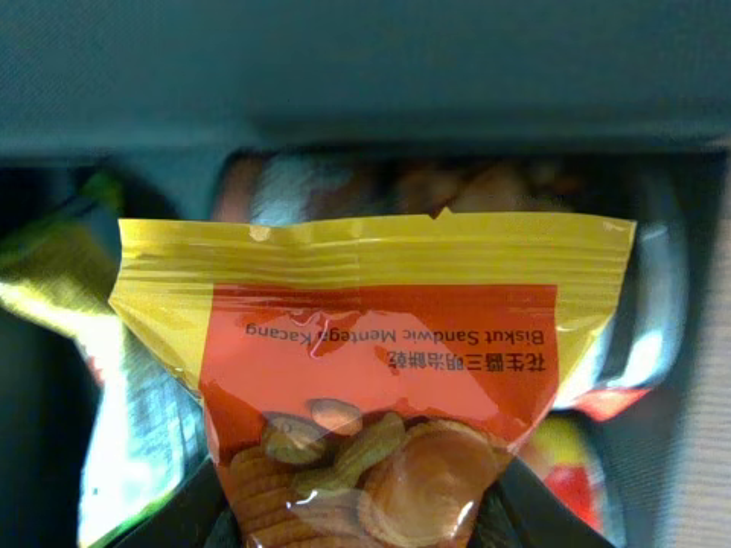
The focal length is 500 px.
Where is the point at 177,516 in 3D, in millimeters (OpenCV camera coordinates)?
(-23, 30, 60)

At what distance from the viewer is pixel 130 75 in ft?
0.294

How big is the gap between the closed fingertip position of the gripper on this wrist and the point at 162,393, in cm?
9.5

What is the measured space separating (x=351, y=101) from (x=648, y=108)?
0.165ft

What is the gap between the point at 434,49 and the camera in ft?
0.281

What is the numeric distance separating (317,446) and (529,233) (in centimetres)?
4.0

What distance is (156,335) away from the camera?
0.218ft

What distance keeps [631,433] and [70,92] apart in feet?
0.483

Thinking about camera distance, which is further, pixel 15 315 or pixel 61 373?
pixel 61 373

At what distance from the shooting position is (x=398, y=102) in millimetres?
87

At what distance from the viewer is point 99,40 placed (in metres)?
0.090

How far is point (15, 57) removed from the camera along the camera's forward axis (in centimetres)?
9.2

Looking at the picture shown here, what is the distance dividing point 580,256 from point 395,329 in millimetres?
28

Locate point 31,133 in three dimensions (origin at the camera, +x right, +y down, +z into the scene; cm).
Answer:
(-6.4, -2.7, 9.2)

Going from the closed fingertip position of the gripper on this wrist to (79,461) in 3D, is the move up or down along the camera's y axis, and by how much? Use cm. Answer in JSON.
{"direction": "down", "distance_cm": 4.3}

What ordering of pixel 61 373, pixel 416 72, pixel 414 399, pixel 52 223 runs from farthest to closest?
1. pixel 61 373
2. pixel 52 223
3. pixel 416 72
4. pixel 414 399

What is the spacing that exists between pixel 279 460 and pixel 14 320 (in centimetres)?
14.9

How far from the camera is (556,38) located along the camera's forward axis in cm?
8.4

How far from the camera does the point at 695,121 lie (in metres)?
0.083

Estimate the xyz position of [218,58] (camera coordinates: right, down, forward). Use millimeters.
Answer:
(-27, -39, 88)

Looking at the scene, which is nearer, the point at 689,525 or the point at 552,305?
the point at 552,305

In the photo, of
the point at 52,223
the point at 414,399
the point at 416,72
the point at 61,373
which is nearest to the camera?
the point at 414,399

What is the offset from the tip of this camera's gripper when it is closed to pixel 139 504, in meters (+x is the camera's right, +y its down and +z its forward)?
(-0.076, 0.045, 0.073)

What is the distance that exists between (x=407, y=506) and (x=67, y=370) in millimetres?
179

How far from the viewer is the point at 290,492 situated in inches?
2.49

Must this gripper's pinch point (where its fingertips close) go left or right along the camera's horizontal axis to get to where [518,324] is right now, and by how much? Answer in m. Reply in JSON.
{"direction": "right", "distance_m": 0.022}

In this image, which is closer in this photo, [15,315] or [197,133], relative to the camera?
[197,133]
